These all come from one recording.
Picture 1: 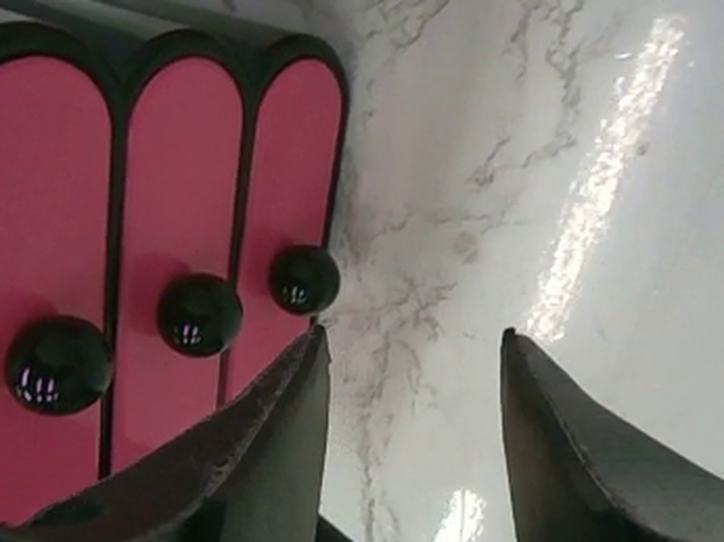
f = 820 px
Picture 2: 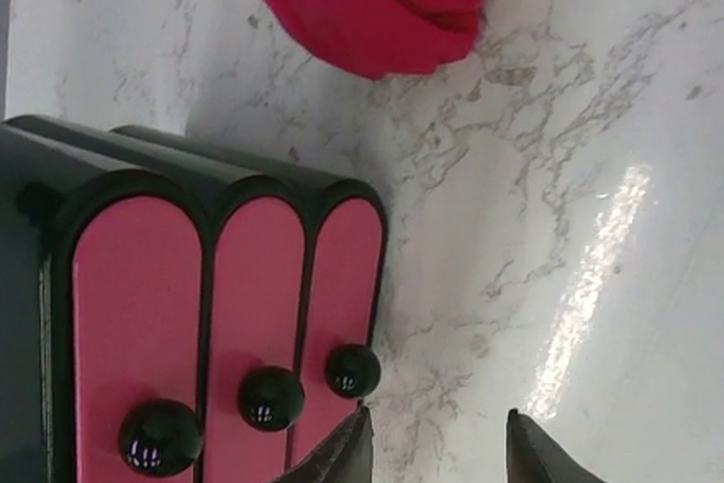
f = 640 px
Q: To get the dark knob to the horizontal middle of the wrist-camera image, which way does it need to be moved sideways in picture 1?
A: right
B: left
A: A
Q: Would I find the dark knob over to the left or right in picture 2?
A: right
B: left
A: B
